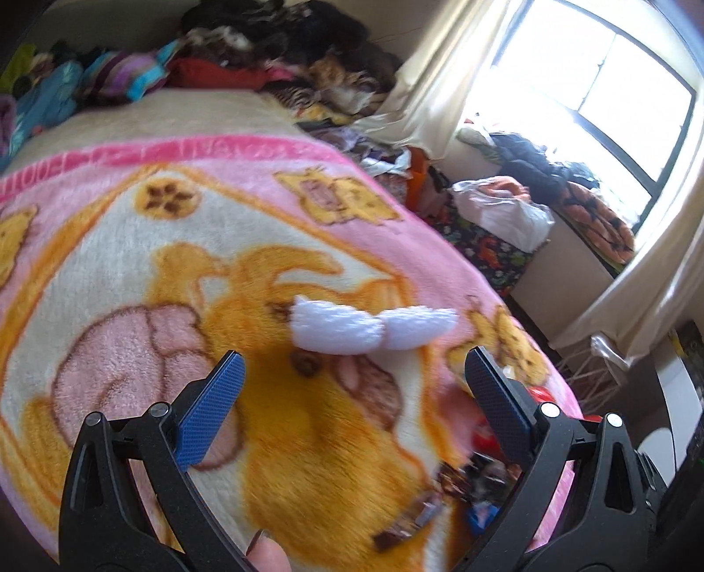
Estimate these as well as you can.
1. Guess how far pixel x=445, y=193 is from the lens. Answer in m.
around 1.485 m
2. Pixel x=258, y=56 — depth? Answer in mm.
around 952 mm
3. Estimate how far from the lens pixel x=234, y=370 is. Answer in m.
around 0.098 m
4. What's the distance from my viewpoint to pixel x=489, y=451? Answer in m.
around 0.186 m
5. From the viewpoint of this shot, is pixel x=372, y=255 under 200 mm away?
no
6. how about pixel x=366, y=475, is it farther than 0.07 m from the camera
yes
